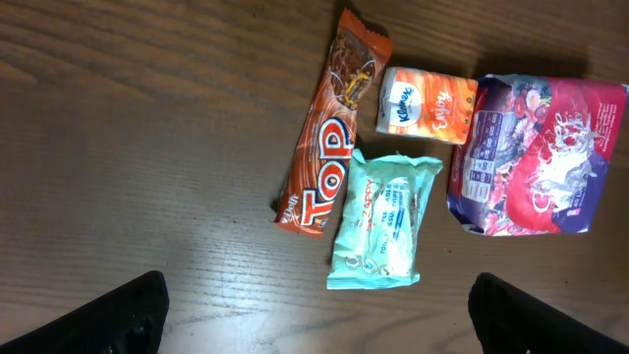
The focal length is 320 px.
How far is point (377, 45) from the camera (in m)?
0.240
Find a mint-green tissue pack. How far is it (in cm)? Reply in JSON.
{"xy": [389, 181], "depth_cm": 25.5}
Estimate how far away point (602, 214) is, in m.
0.350
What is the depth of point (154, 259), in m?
0.267
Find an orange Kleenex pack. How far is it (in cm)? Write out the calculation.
Pixel: (427, 98)
Endpoints: (380, 98), (471, 112)
Apparent size = √((471 - 380)² + (112 - 98)²) = 92 px
True size ≈ 7.4 cm
Depth = focal length × true size / apparent size = 320 × 7.4 / 92 = 25.7 cm
